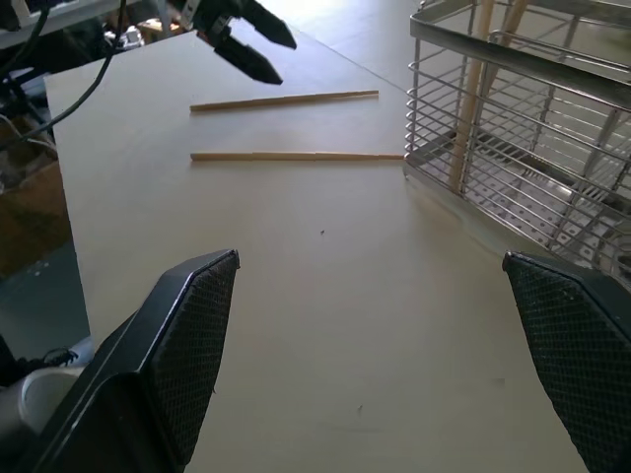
Query: Where along the depth axis is the surface at 589,298, counting from the camera? No need to be exact. Say it as you would aloud.
Result: Seven centimetres.
Query: Depth check: which is nearer the camera, the surface at 438,211 or the surface at 137,338?
Result: The surface at 137,338.
Query: At what distance from the camera does the surface at 551,231 appear? No need to be exact. Say it as you would aloud.
Result: Twenty-nine centimetres.
Query: Is the surface at 92,229 nearer than 80 centimetres to the camera or not? (yes/no)
Result: Yes.
Query: how far is the surface at 551,231 from the surface at 137,338 in real life
No need to be exact. Say it as you would aloud.
Result: Thirty-one centimetres.
